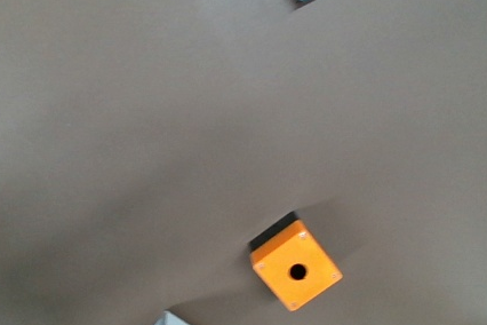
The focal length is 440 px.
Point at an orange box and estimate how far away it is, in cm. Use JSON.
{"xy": [289, 260], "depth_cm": 49.7}
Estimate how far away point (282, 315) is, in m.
0.59
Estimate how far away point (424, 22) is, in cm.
49.0
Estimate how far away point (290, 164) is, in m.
0.53
